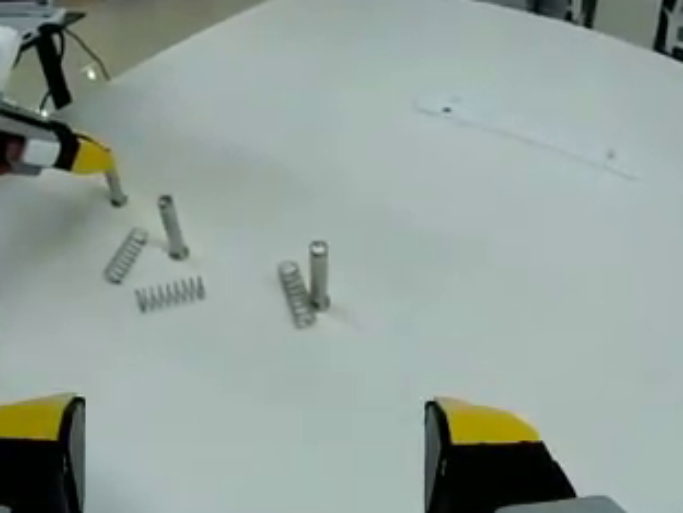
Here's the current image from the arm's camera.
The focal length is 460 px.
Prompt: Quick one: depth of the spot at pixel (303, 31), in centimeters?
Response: 75.0

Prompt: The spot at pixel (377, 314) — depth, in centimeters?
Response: 33.1

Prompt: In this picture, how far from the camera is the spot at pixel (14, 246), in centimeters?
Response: 35.7

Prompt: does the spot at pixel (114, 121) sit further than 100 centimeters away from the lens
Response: No

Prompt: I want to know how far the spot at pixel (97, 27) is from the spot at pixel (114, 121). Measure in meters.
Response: 3.686

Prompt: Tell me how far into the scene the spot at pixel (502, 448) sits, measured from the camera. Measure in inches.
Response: 3.4

